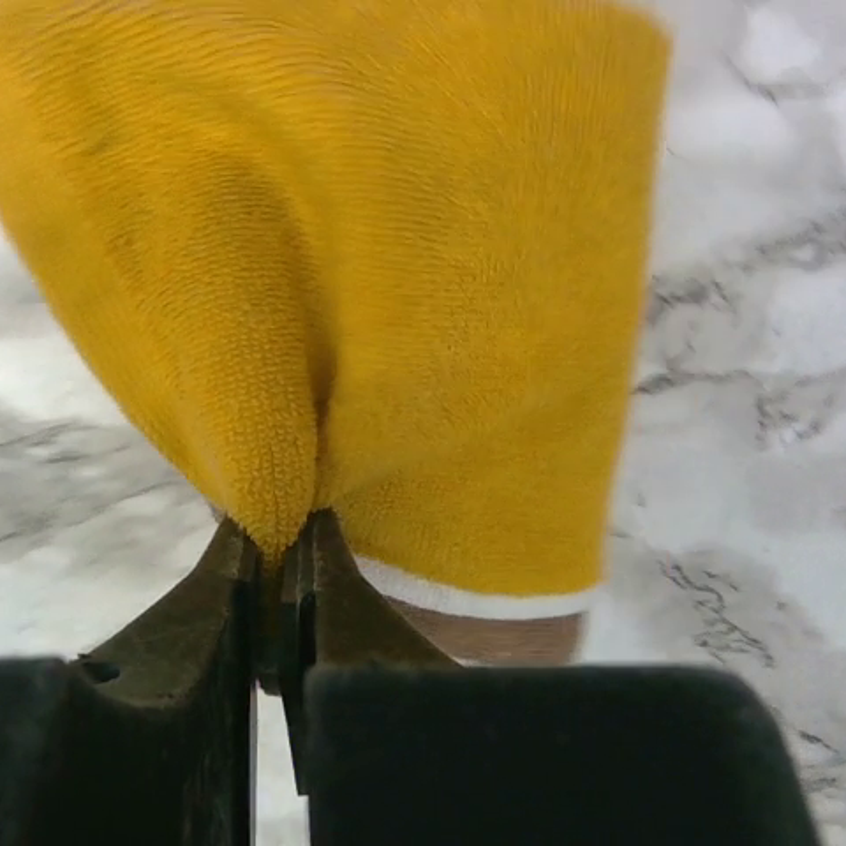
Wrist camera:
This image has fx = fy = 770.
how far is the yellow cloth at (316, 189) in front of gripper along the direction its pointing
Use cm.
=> around 6.0 centimeters
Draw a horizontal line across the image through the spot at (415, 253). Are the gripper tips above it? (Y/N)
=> N
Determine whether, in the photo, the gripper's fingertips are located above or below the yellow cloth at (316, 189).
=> below
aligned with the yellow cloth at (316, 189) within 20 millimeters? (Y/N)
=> N
